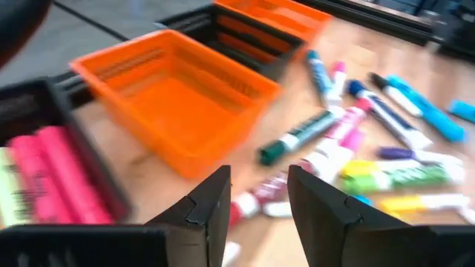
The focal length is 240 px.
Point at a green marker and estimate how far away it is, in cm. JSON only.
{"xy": [314, 126], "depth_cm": 24.6}
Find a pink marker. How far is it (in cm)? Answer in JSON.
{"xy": [78, 191], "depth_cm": 16.8}
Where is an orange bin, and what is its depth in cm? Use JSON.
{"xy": [185, 97], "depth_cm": 27.3}
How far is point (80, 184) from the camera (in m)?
0.172
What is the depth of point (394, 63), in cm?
40.0
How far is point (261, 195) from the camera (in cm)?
18.4
